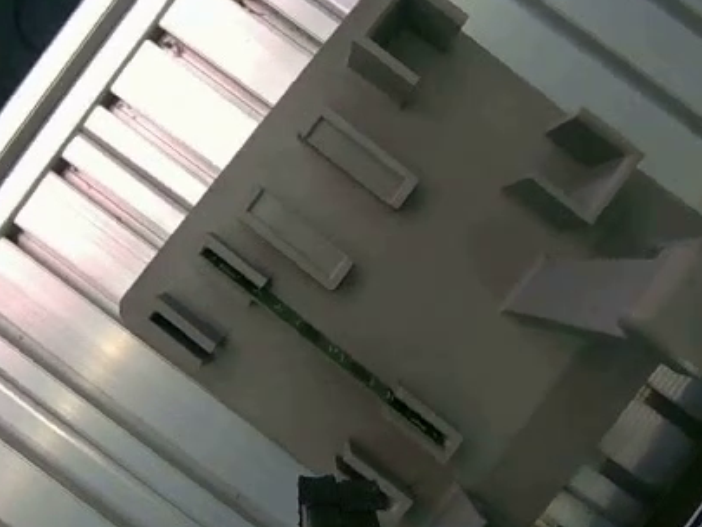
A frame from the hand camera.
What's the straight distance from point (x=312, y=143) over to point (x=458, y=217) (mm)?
76 millimetres

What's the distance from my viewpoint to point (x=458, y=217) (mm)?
325 millimetres

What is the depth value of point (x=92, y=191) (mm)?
330 millimetres

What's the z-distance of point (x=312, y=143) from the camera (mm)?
312 millimetres

